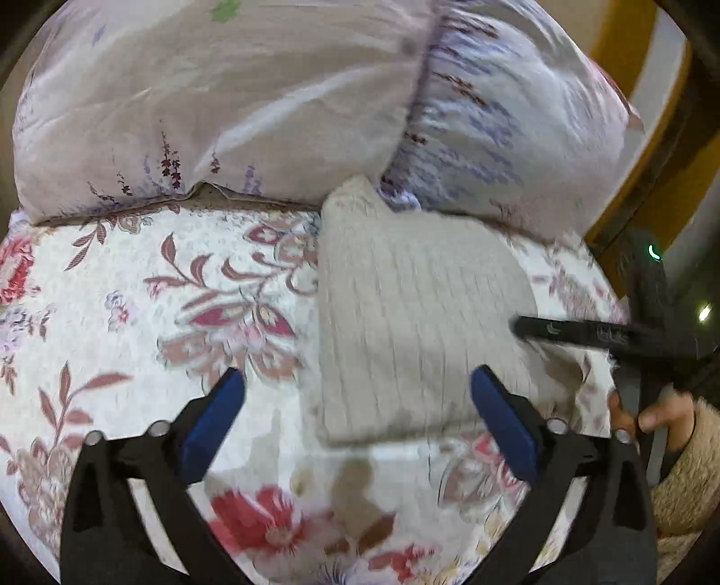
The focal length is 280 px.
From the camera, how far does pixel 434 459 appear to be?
0.488 feet

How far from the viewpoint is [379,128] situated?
0.830 feet

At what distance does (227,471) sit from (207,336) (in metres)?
0.085

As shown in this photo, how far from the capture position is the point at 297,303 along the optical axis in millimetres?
192

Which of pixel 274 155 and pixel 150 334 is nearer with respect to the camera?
pixel 150 334

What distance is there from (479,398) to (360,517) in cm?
9.9

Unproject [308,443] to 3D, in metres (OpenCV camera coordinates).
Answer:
(-0.029, 0.084, 0.139)

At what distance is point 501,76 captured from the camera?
0.226m

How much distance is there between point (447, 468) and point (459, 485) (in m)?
0.016

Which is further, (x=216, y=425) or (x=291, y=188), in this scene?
(x=291, y=188)

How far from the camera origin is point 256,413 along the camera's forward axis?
0.460ft

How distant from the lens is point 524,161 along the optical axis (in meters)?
0.309

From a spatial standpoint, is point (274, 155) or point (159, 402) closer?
point (159, 402)

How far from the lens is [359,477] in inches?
5.24

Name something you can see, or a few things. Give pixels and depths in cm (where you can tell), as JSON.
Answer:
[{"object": "folded beige cable-knit garment", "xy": [405, 324]}, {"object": "floral bedspread", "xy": [134, 315], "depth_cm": 14.5}, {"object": "fuzzy sleeve", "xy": [695, 480]}]

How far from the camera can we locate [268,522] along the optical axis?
104 mm

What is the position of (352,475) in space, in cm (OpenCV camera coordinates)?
(-0.5, 10.3, 13.3)

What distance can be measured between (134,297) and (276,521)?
176 millimetres
